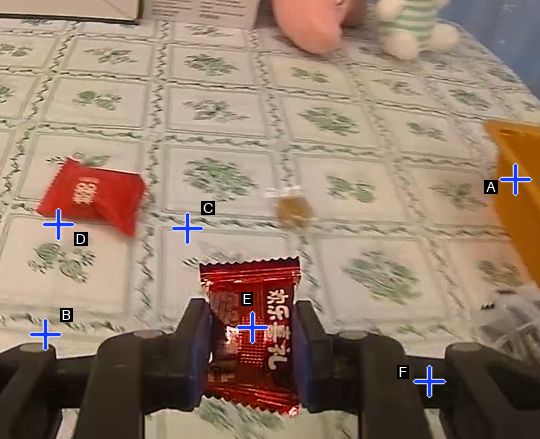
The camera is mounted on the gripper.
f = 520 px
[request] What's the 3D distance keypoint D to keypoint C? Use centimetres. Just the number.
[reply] 8.3
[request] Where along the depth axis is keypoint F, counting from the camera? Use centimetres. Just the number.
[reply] 9.5
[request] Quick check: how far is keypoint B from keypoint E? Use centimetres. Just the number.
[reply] 15.6
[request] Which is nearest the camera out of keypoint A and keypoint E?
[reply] keypoint E
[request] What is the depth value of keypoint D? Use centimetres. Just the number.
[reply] 31.2
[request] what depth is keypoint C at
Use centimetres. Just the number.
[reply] 33.6
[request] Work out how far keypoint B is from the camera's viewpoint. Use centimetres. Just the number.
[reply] 25.5
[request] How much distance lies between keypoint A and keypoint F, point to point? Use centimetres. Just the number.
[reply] 32.0
